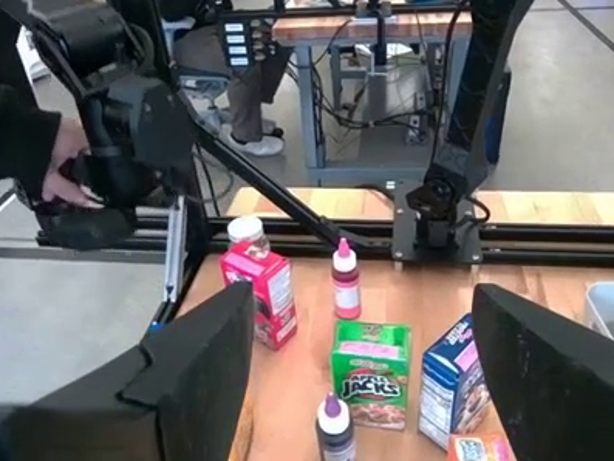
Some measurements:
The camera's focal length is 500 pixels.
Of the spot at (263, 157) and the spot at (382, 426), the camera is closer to the spot at (382, 426).
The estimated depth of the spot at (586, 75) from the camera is 11ft.
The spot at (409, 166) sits 7ft from the camera.
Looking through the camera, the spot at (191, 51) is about 8ft away.
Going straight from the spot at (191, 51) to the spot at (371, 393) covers 7ft.
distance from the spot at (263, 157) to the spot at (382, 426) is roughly 7ft
